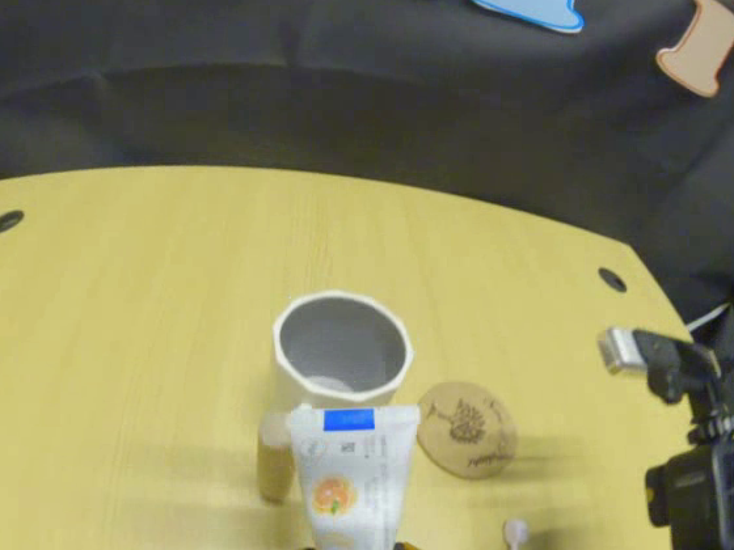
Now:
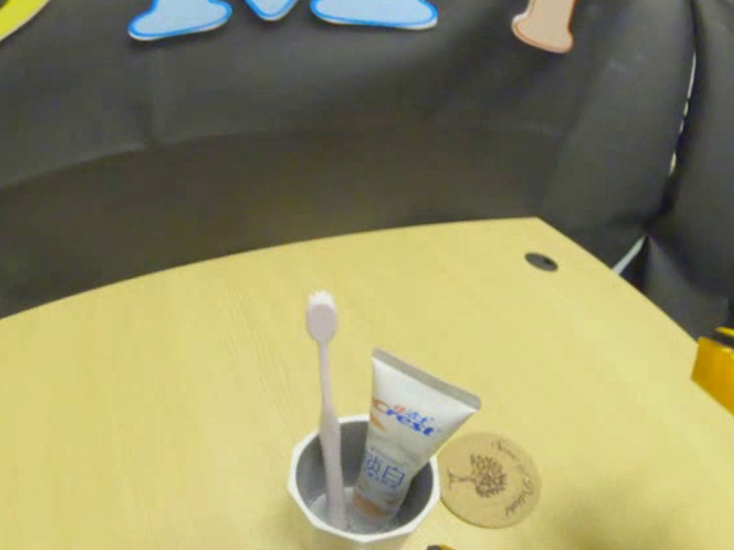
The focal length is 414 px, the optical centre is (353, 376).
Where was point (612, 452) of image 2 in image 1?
[593, 459]
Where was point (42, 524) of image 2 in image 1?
[59, 334]
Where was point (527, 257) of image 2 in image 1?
[601, 271]
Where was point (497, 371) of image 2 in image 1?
[519, 345]
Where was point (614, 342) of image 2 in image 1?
hidden
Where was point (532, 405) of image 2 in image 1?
[537, 386]
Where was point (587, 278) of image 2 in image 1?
[650, 311]
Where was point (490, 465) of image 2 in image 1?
[474, 416]
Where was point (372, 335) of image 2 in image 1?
[420, 277]
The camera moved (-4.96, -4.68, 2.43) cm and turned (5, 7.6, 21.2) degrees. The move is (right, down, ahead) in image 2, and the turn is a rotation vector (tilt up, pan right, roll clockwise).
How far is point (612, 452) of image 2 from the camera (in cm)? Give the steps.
Match in image 1: (593, 459)
Lens distortion: too large to triangulate
Estimated depth ≈ 36.2 cm
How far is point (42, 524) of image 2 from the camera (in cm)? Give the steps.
Match in image 1: (59, 334)
Lens distortion: too large to triangulate
Estimated depth ≈ 24.5 cm
